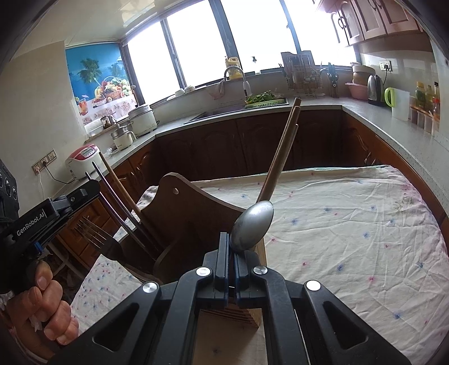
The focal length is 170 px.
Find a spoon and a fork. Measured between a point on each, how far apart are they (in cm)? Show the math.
Spoon: pixel (253, 223), depth ≈ 9.7 cm
Fork: pixel (94, 235), depth ≈ 14.1 cm
Difference in the image plane ≈ 16.1 cm
Depth difference = 14.1 - 9.7 = 4.4 cm
Distance = sqrt(difference in the image plane^2 + depth difference^2) = sqrt(16.1^2 + 4.4^2) = 16.7 cm
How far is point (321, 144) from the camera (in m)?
1.02
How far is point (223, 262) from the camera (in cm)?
8.8
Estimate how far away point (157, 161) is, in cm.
138.2
